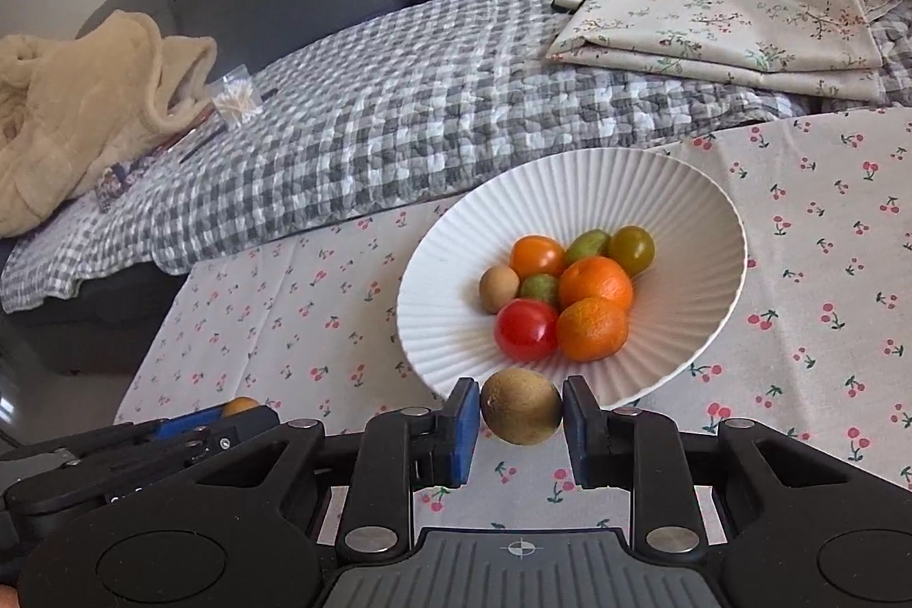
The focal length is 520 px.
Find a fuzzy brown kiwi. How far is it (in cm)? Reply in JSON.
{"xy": [521, 404], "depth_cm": 13.3}
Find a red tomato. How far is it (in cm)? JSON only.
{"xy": [526, 330], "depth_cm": 27.6}
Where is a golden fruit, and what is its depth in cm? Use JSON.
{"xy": [241, 404], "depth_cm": 23.0}
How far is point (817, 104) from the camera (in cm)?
37.5
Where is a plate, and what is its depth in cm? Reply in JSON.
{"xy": [695, 217], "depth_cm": 31.0}
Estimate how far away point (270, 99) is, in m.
0.709
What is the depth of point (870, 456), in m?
0.201
